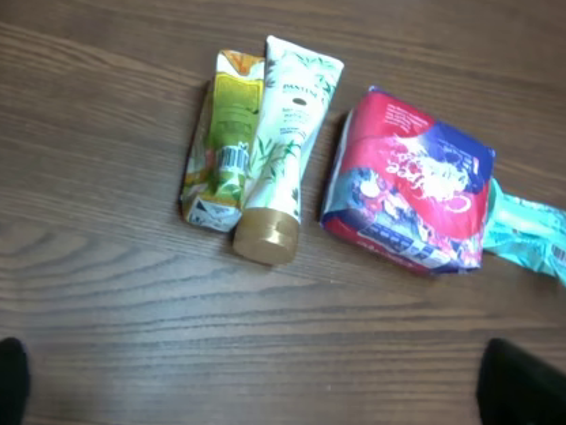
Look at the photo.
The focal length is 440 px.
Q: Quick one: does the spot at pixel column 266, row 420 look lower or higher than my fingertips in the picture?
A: The spot at pixel column 266, row 420 is lower in the picture.
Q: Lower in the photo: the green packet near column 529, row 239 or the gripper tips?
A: The gripper tips are lower in the photo.
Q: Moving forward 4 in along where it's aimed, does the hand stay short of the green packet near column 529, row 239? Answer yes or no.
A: yes
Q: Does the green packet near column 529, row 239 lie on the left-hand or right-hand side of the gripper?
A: Right, judging by the image.
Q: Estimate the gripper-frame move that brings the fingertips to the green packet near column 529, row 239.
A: It's 10.4 in to the right, 5.2 in down and 11.1 in forward.
